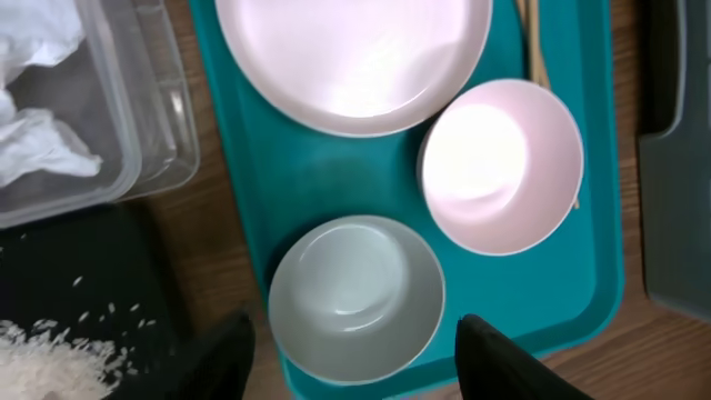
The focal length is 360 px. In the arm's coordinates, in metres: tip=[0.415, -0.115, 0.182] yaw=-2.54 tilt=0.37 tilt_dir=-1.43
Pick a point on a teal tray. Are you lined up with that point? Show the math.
Teal tray: pixel (312, 177)
Going straight down, the gripper lands at: (314, 213)
Gap right in the image ≈ -0.001 m
Gap up in the image ≈ 0.029 m
Image right, in the arm's axes = (cos(yaw), sin(yaw)) = (cos(-2.54), sin(-2.54)) = (-0.824, -0.566)
Image up, in the arm's axes = (-sin(yaw), cos(yaw)) = (0.566, -0.824)
Move = gap right × image right + gap up × image up = -0.001 × (-0.824, -0.566) + 0.029 × (0.566, -0.824) = (0.017, -0.023) m
Target = tip + move = (0.415, -0.115) + (0.017, -0.023) = (0.432, -0.138) m
Distance to move = √(0.017² + (-0.023)²) = 0.029 m
Lined up (within 0.02 m)? 0.029 ≥ 0.02, so no
